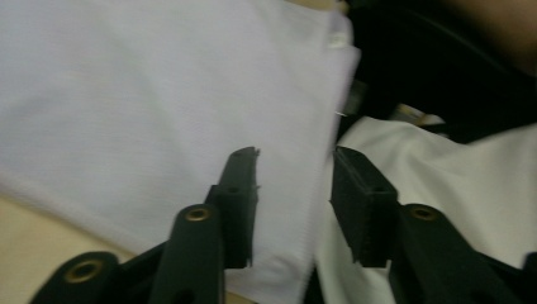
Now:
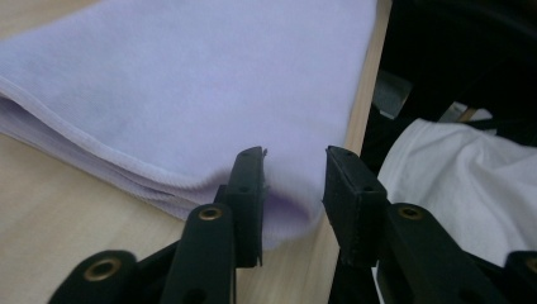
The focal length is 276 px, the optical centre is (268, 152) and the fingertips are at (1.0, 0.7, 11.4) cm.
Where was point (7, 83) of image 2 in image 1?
out of view
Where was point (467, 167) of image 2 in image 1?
[407, 161]
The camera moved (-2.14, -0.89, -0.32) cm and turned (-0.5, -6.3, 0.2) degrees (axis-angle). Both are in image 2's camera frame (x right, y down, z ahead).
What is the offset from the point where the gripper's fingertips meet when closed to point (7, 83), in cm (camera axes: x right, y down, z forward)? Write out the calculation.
In image 1: out of view, so can't triangulate
Depth ≈ 11.8 cm
Right of the camera = (x − centre x) × depth / focal length = (7 − 268) × 11.8 / 276 = -11.2 cm
Down from the camera = (y − centre y) × depth / focal length = (83 − 152) × 11.8 / 276 = -3.0 cm
From the fingertips = (right, down, depth) − fingertips = (-11.2, -3.0, 11.8) − (1.0, 0.7, 11.4) = (-12.2, -3.7, 0.4) cm
Is that point where the fingertips would close? no
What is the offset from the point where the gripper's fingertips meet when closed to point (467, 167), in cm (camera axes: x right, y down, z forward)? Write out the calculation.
In image 1: (407, 161)
Lens distortion: small
Without the rotation = (407, 161) rotated by (0.5, 6.3, -0.2) degrees = (447, 159)
Parallax in x = 447 − 467 = -20 px
Pixels from centre = 447 − 268 = 179 px
Depth = (focal length × move right − pixels from centre × move ahead) / parallax = (276 × (-2.14) − 179 × (-0.32)) / (-20) = (-590.64 − (-57.28)) / (-20) = -533.36 / (-20) = 26.7 cm
Right of the camera ≈ 19.5 cm
Down from the camera ≈ 1.5 cm
From the fingertips = (right, down, depth) − fingertips = (19.5, 1.5, 26.7) − (1.0, 0.7, 11.4) = (18.5, 0.8, 15.3) cm
Is that point where the fingertips would close? no
